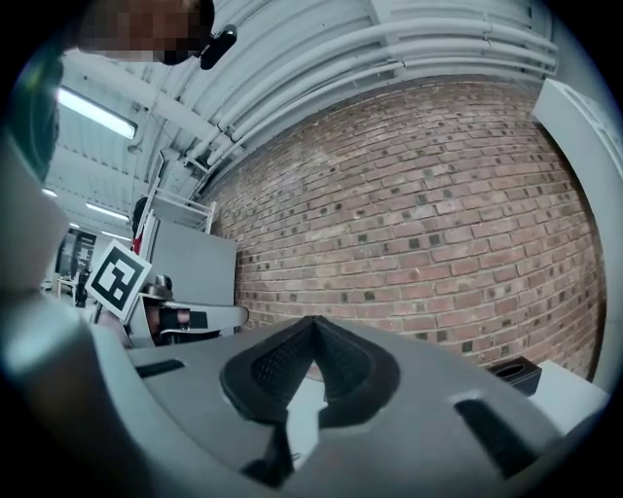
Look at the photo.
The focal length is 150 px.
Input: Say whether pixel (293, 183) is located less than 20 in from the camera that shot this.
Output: No.
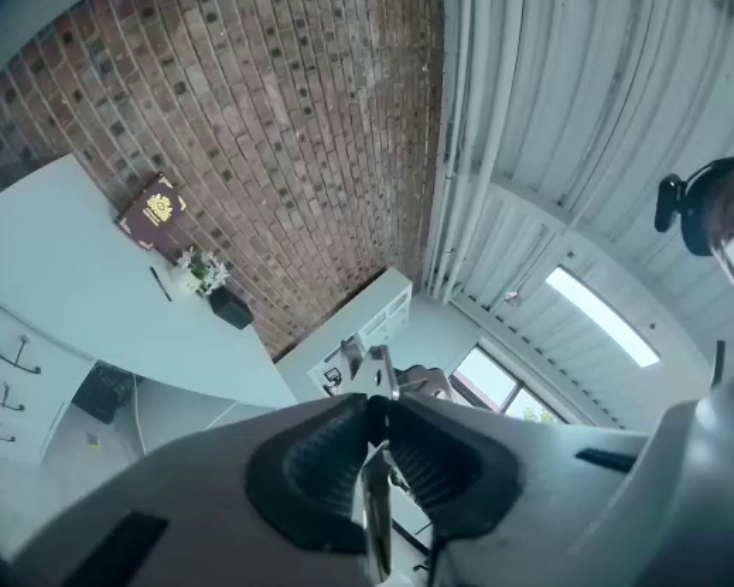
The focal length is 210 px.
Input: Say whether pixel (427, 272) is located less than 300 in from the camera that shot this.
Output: Yes.
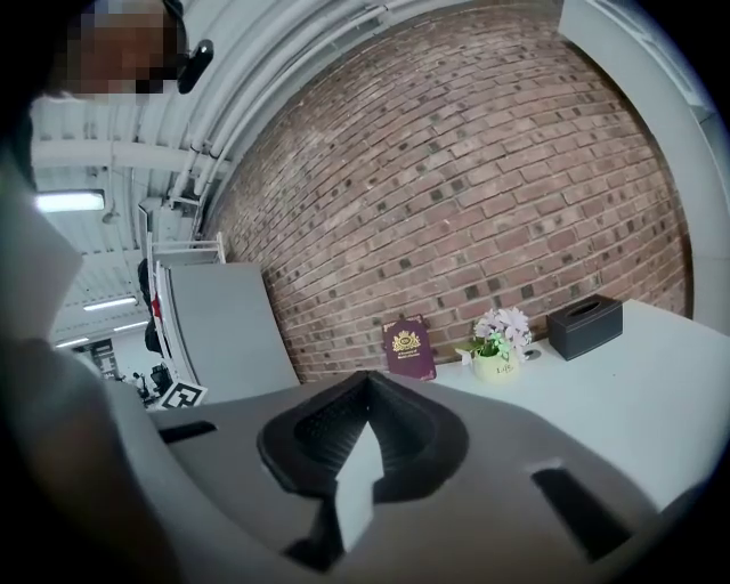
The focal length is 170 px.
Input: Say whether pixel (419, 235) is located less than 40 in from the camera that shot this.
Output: Yes.
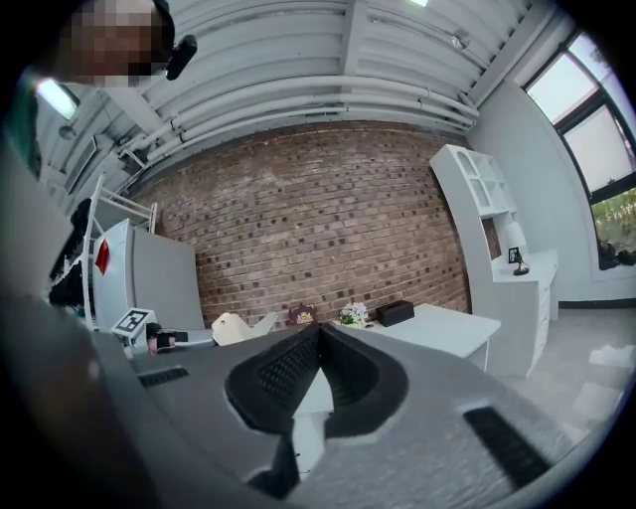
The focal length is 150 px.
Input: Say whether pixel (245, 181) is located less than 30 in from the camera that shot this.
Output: No.
